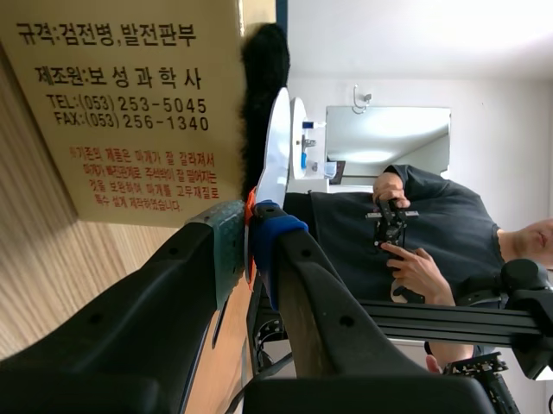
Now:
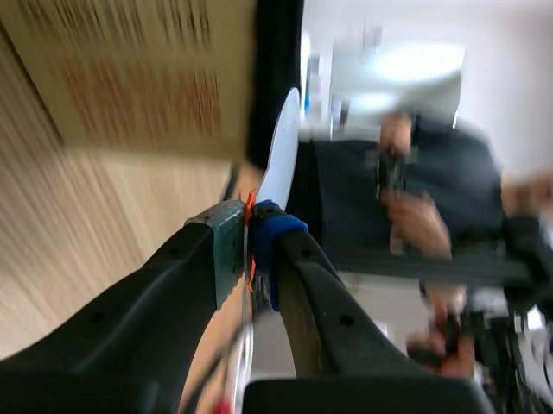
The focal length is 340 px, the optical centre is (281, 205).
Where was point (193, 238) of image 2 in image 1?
on the gripper
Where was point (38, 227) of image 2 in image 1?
[49, 292]
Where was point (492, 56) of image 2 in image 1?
[475, 114]
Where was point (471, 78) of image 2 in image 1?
[458, 135]
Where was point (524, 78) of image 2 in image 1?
[508, 133]
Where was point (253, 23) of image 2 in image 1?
[243, 115]
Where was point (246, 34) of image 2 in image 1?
[238, 123]
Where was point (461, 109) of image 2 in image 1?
[453, 164]
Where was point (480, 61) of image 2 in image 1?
[465, 119]
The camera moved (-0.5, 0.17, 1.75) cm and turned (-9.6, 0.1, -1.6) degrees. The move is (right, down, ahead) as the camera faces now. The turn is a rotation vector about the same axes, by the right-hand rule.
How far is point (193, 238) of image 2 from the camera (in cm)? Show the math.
Same point in image 1: it moves with the camera, so can't triangulate
Depth: about 8.6 cm
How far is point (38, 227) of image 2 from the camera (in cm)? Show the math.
Same point in image 1: (49, 292)
Lens distortion: small
Without the rotation = (49, 292) rotated by (9.6, -0.1, 1.6) degrees = (53, 227)
Parallax in x = 53 - 38 = 15 px
Pixels from centre = 53 - 281 = -228 px
Depth = (focal length * move right - pixels from centre * move ahead) / parallax = (340 * (-0.5) - (-228) * 1.75) / 15 = (-170 - (-399)) / 15 = 229 / 15 = 15.3 cm
